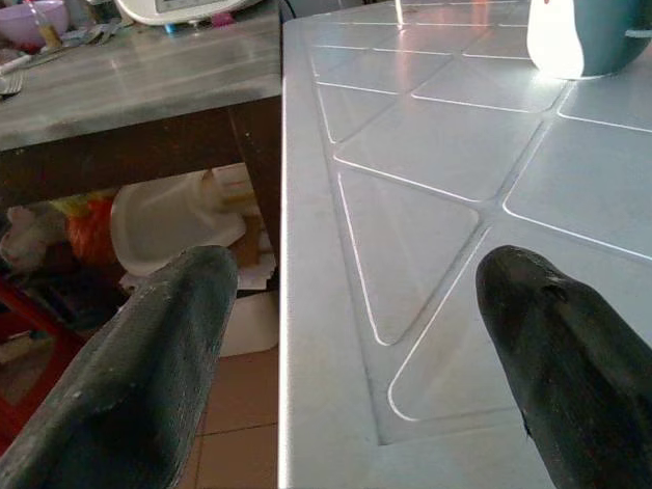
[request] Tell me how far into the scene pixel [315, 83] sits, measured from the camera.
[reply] 38.1 cm
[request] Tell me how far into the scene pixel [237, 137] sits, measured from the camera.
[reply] 47.1 cm
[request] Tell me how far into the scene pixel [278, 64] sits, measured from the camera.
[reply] 45.4 cm
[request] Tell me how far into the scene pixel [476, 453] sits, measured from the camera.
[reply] 10.4 cm
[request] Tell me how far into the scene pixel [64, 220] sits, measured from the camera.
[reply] 112.1 cm
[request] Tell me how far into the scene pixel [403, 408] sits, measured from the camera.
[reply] 11.7 cm
